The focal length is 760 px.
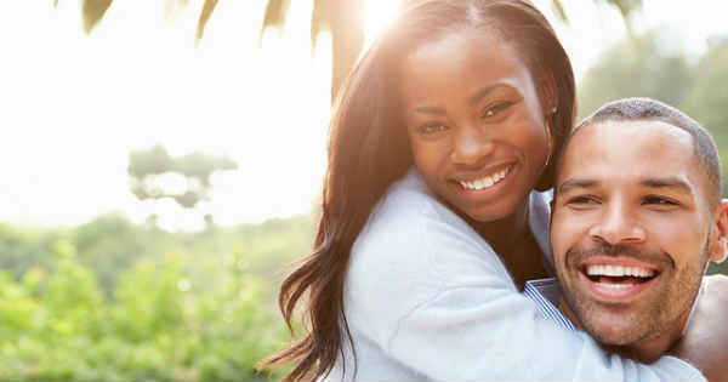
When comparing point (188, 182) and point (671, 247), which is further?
point (188, 182)

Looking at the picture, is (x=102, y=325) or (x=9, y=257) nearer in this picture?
(x=102, y=325)

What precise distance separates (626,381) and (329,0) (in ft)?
7.24

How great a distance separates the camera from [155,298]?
8555 mm

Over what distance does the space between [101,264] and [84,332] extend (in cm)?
261

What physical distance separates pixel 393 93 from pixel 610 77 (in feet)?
23.5

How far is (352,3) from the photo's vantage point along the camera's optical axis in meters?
3.22

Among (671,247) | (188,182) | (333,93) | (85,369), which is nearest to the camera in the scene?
(671,247)

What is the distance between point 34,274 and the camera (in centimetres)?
933

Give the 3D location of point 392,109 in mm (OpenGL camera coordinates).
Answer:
(76, 217, -2035)

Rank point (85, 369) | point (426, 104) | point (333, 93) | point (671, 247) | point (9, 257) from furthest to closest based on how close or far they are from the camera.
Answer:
point (9, 257), point (85, 369), point (333, 93), point (426, 104), point (671, 247)

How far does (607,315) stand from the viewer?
5.45ft

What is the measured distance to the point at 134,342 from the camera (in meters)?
8.55

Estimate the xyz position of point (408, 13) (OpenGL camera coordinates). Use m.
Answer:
(0.11, 0.46, -1.98)

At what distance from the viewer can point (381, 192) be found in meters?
2.04

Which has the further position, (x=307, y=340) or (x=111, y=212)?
(x=111, y=212)

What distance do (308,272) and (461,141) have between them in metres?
0.53

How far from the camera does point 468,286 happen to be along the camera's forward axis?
1676 millimetres

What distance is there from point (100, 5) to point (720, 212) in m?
2.69

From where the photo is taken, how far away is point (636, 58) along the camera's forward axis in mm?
8562

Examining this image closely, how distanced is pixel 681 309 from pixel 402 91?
85cm

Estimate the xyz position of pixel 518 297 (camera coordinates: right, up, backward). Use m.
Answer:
(0.34, -0.23, -1.67)

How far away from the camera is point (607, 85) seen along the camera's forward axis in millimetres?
8508
